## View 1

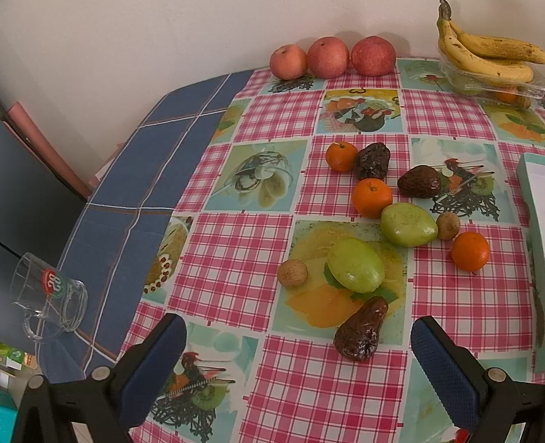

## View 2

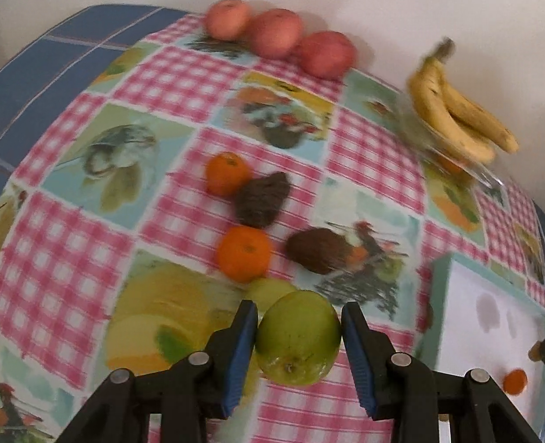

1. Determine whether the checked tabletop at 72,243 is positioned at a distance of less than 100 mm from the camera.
no
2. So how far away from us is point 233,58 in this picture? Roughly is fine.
310 mm
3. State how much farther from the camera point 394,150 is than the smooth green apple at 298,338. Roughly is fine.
208 mm
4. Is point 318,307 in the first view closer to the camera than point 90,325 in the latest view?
no
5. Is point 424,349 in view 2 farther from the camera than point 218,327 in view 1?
no
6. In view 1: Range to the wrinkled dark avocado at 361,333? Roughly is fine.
176 mm
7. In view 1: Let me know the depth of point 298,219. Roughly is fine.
281 mm
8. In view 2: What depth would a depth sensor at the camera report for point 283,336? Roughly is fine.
94 mm
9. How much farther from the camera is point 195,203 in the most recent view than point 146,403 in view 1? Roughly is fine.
144 mm
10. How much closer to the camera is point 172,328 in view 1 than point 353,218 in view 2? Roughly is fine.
150 mm
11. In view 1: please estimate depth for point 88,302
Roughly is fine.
325 mm
